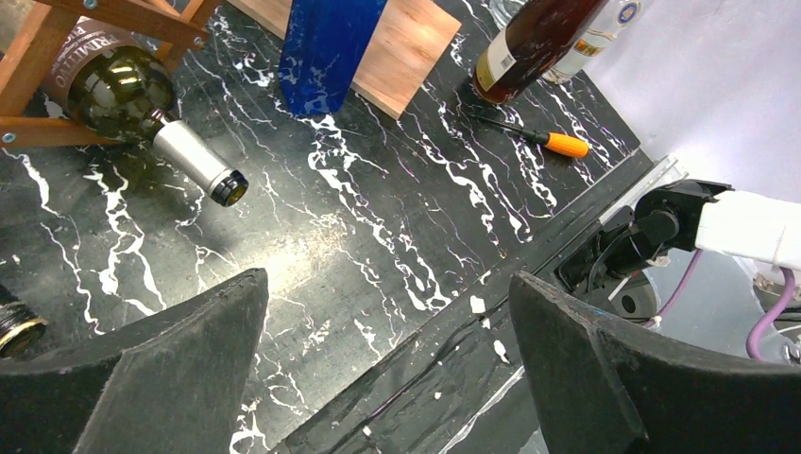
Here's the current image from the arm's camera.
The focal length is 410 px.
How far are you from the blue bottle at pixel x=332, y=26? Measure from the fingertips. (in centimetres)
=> 27.7 cm
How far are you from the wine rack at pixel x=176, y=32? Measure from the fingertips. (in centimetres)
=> 29.0 cm
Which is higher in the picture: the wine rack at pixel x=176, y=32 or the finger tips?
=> the wine rack at pixel x=176, y=32
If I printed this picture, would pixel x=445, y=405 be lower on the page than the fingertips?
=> yes
